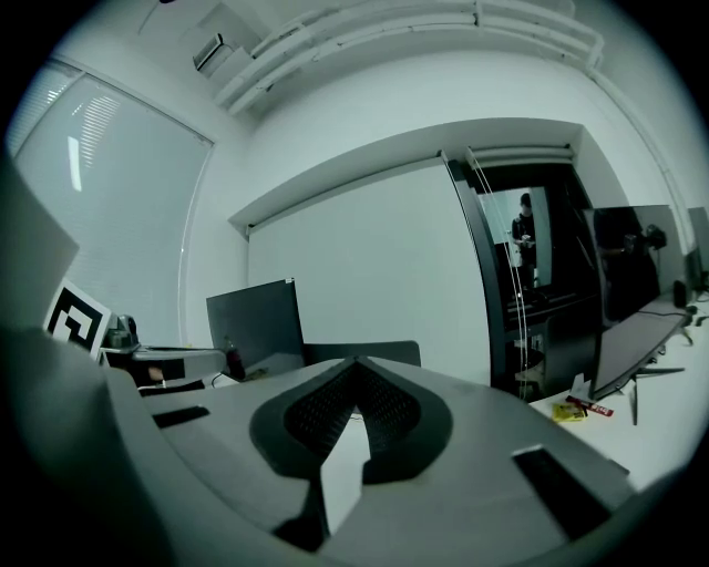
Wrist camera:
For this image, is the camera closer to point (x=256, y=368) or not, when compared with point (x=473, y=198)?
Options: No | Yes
Yes
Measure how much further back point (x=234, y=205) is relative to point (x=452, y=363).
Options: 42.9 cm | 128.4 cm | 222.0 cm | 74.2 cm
42.9 cm
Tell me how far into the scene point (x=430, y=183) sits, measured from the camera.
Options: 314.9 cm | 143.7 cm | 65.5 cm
65.5 cm
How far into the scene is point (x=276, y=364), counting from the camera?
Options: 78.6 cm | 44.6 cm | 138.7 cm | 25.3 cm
44.6 cm
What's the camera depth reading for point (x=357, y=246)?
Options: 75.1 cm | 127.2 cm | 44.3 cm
75.1 cm
